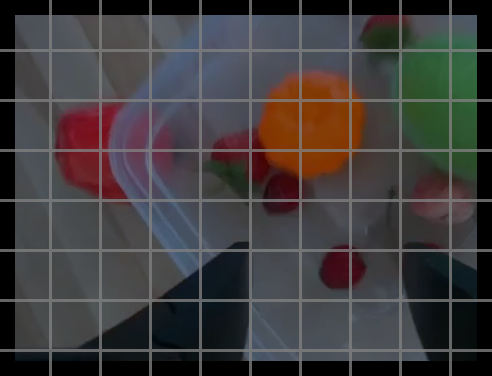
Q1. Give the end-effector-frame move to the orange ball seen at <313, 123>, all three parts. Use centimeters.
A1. 0 centimetres to the left, then 2 centimetres up, then 9 centimetres forward

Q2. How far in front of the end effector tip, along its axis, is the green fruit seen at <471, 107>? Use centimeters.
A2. About 6 centimetres

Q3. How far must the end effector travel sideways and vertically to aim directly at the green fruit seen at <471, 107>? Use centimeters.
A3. 5 centimetres to the right, then 3 centimetres up

